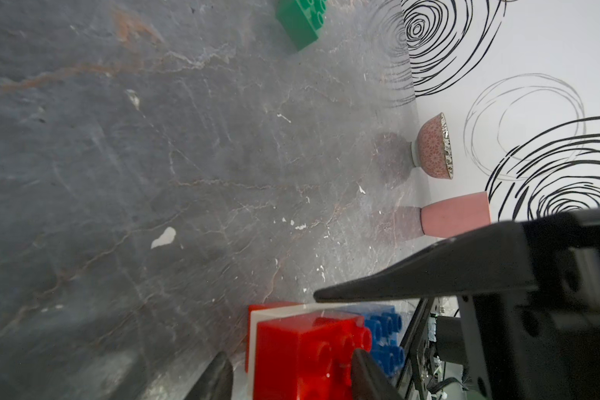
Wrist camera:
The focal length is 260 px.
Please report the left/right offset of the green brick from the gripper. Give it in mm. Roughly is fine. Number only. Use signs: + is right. 9
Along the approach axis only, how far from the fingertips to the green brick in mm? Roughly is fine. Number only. 165
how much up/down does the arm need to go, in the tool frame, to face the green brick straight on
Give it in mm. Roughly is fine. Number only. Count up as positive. 125
